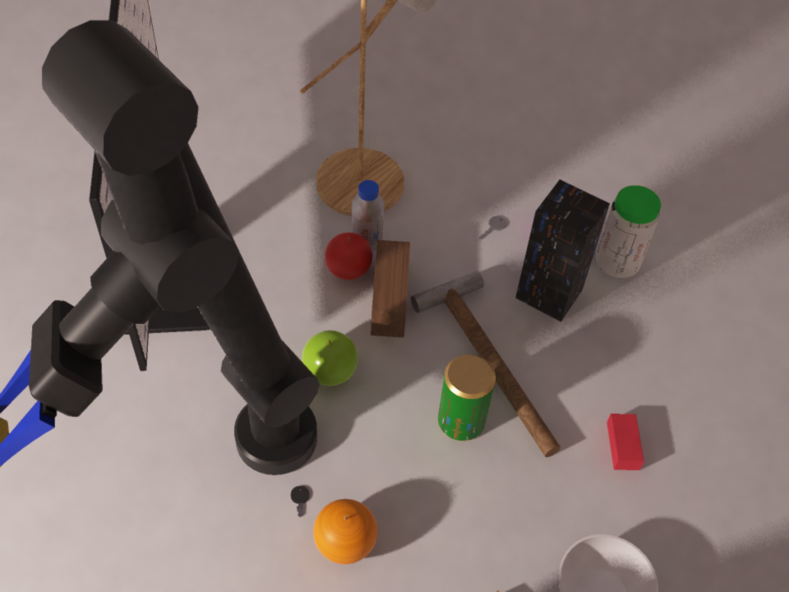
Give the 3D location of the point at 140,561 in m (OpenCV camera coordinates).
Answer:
(-0.316, 0.332, 1.286)

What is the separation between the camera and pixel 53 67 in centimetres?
78.0

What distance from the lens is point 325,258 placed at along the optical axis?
1539 mm

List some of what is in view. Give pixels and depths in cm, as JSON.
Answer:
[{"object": "hammer", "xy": [487, 351], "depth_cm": 146.2}]

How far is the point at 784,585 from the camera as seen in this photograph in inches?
51.31

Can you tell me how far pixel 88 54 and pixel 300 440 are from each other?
70.2cm

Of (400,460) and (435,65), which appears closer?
(400,460)

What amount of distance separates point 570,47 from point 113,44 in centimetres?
126.7

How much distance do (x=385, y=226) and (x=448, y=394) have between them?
38.6 cm

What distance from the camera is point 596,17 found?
1944 mm

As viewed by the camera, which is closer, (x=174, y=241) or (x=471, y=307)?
(x=174, y=241)

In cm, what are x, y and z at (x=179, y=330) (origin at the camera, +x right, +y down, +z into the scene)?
(-30.9, 4.9, 148.4)

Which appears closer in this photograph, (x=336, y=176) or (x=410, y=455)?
(x=410, y=455)

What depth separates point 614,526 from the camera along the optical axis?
1340 millimetres

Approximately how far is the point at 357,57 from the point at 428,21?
0.552 feet

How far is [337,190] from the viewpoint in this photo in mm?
1644

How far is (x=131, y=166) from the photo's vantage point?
791 millimetres

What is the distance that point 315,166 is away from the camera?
1691mm
